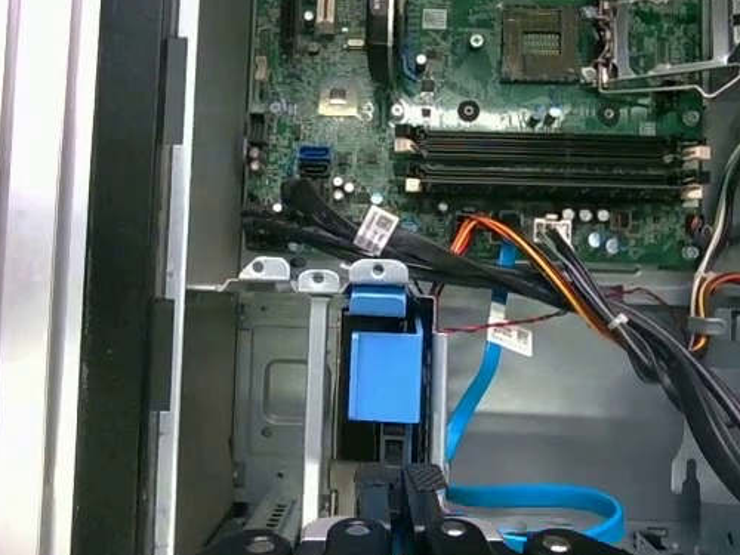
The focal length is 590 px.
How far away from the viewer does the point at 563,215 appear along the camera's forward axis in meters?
0.301

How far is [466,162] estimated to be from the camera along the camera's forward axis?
1.006 feet

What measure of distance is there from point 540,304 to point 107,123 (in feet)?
0.642

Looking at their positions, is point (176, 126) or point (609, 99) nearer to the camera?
point (176, 126)

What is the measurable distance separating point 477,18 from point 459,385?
20.2 centimetres

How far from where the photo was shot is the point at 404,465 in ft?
0.525

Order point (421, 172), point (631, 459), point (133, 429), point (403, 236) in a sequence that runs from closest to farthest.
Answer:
point (133, 429)
point (403, 236)
point (421, 172)
point (631, 459)

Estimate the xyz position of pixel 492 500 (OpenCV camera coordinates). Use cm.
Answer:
(6.3, 11.5, 30.5)

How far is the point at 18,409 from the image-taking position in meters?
0.340

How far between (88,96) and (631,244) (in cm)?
32.2

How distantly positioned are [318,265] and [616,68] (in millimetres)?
190

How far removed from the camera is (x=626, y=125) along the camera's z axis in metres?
0.314

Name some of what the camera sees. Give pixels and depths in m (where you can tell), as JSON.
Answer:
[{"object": "board", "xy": [540, 34], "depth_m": 0.316}, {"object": "blue cable", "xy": [540, 500]}]

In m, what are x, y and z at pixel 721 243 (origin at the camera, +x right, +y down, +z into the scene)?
(0.181, -0.018, 0.303)

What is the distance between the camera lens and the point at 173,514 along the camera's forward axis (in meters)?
0.167

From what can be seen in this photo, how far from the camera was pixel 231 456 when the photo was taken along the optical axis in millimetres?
320

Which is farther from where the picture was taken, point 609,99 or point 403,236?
point 609,99

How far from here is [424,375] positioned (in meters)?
0.179
